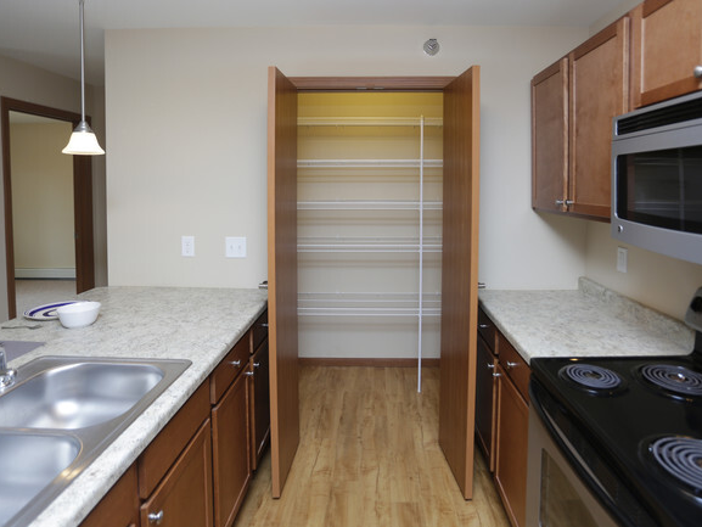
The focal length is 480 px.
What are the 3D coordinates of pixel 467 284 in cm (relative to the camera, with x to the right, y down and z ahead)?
(50, 9, 201)

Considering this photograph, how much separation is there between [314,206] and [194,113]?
117 centimetres

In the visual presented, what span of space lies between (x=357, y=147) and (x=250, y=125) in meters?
1.15

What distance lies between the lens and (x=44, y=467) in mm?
1023

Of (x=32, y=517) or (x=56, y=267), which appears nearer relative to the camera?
(x=32, y=517)

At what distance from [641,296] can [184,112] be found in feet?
7.92

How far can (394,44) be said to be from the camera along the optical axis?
100 inches

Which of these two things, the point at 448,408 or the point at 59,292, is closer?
the point at 448,408

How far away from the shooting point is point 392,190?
11.7ft

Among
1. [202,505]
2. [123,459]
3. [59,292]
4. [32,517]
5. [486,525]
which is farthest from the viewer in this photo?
[59,292]

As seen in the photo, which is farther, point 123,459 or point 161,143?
point 161,143

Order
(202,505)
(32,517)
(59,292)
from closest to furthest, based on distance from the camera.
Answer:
1. (32,517)
2. (202,505)
3. (59,292)

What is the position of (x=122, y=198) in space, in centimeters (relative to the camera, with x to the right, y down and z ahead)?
(-126, -36, 265)

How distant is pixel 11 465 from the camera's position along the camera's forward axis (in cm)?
103

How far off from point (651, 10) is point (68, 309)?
7.29 ft

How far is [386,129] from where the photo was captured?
351 centimetres

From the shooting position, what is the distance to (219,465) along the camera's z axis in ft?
5.36

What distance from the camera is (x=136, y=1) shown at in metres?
2.25

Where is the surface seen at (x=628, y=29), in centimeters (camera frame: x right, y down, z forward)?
(91, -77, 155)

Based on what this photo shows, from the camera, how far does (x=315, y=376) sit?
3516 mm

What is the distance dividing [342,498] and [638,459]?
1494mm

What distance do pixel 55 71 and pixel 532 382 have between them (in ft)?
14.7

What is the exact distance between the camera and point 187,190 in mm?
2628
